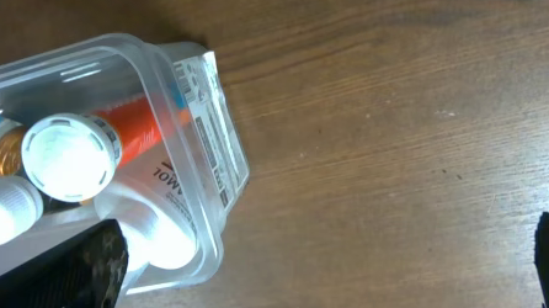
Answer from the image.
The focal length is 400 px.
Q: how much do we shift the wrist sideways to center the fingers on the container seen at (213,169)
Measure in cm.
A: 5.9 cm to the left.
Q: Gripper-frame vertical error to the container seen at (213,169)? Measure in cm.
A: 6.2 cm down.
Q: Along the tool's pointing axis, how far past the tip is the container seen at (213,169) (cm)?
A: About 11.8 cm.
